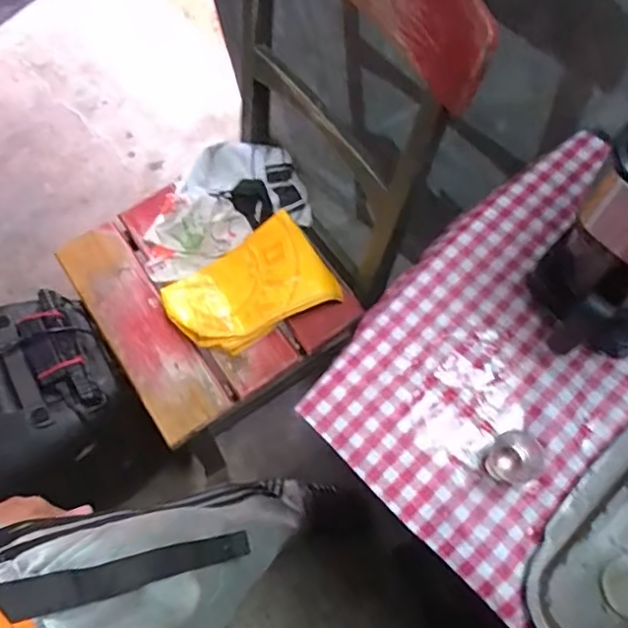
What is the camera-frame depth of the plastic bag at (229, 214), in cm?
96.1
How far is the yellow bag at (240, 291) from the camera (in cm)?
89.6
